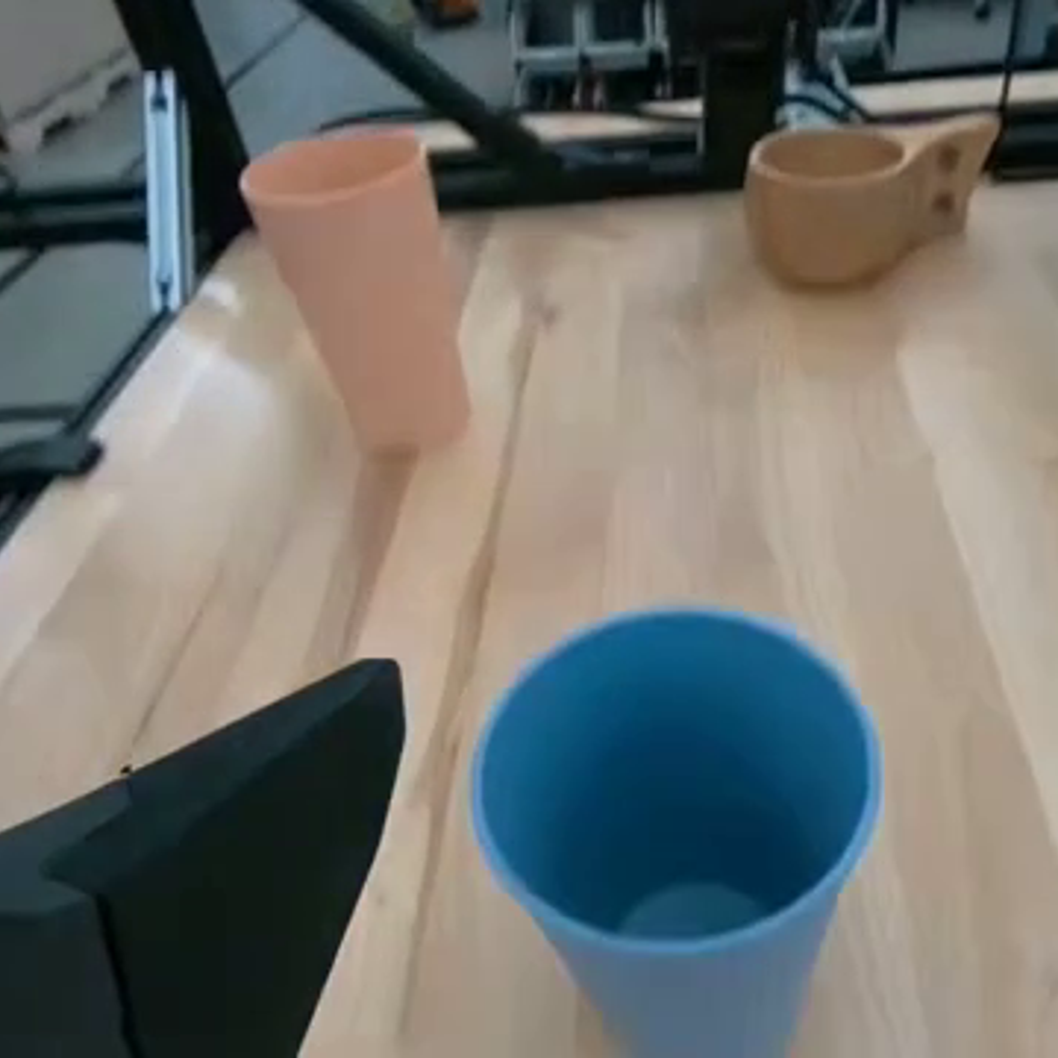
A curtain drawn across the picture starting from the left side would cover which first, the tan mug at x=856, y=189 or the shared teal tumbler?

The shared teal tumbler

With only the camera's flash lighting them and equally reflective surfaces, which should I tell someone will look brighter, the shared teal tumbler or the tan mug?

The shared teal tumbler

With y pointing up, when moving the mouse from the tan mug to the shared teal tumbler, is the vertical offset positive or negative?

Negative

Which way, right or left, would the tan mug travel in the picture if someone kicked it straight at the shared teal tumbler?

Left

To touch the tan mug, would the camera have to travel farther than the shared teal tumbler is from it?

Yes

